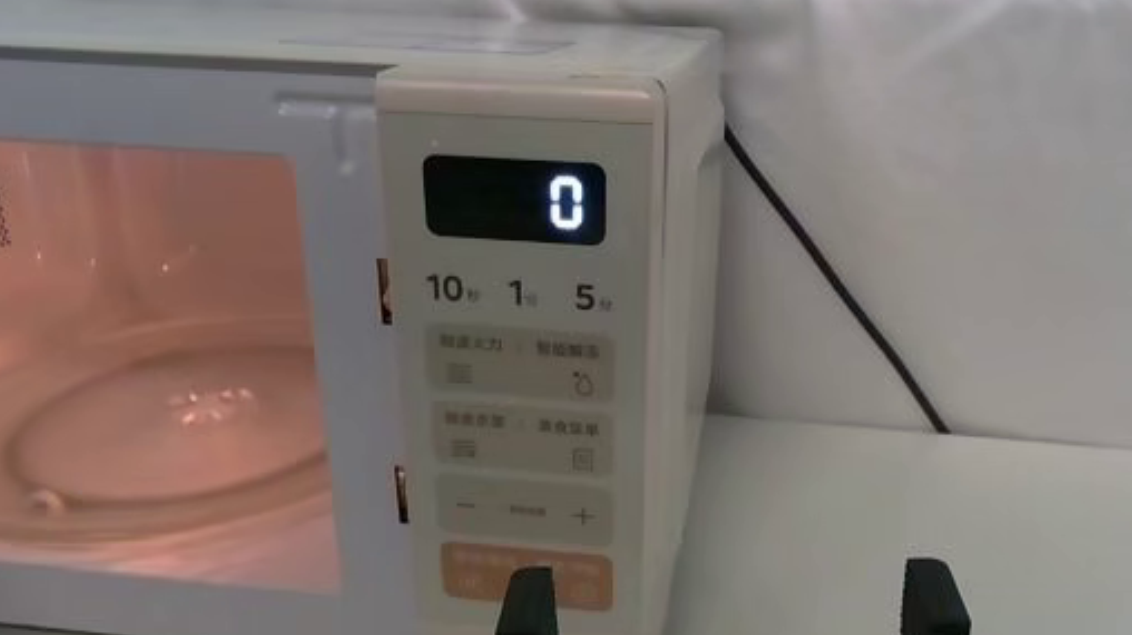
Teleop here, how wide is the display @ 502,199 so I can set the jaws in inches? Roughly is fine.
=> 1 inch.
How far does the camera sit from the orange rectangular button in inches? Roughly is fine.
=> 12 inches.
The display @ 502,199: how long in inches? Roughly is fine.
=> 2 inches.
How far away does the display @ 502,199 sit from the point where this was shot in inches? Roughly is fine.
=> 10 inches.
